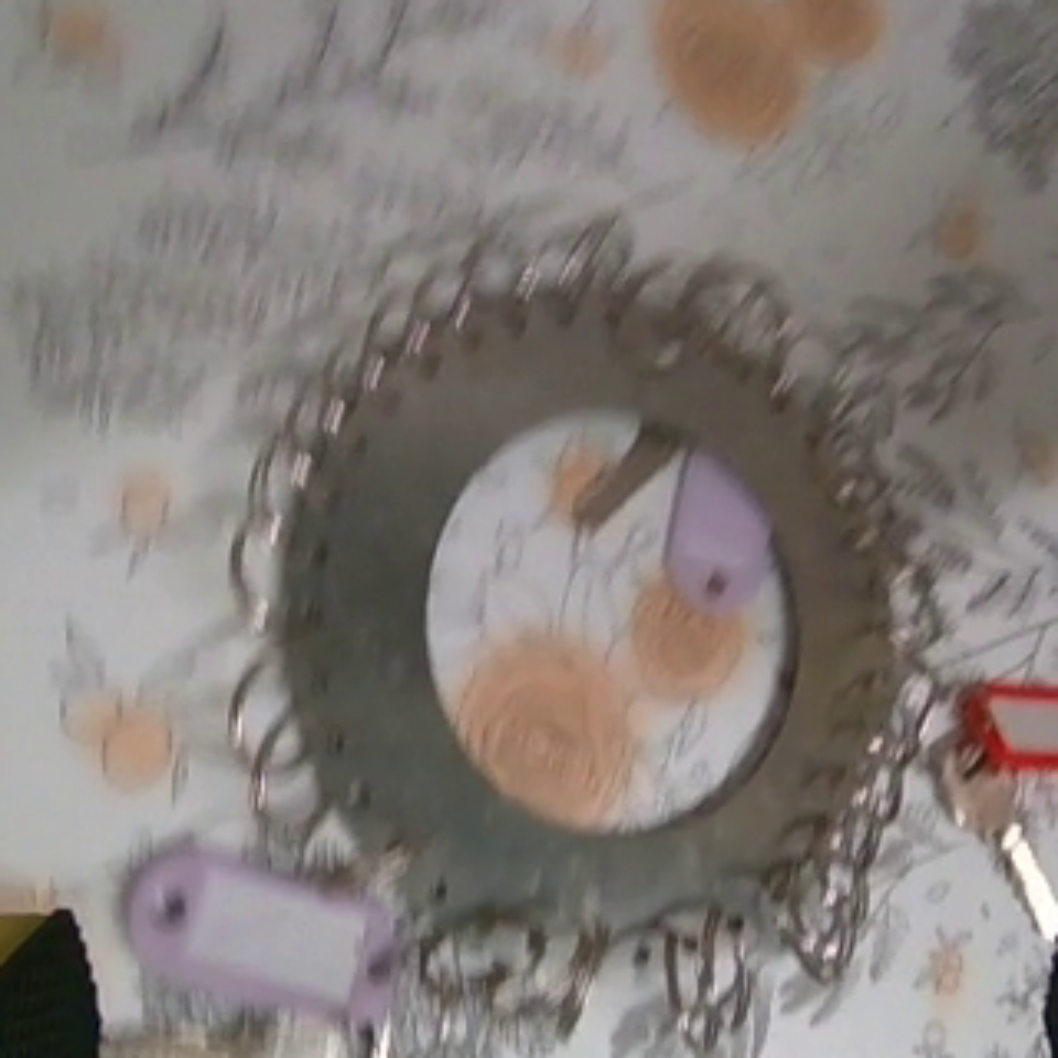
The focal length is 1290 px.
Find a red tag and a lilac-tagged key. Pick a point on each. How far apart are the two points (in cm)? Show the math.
Red tag: pixel (1033, 725), depth ≈ 30.8 cm
Lilac-tagged key: pixel (246, 937), depth ≈ 21.9 cm
Difference across the image ≈ 16.9 cm
Depth difference = 30.8 − 21.9 = 8.9 cm
Straight-line distance = √(difference across the image² + depth difference²) = √(16.9² + 8.9²) = 19.1 cm
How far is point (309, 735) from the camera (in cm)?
23.4
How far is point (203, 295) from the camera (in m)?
0.244
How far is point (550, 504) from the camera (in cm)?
26.7
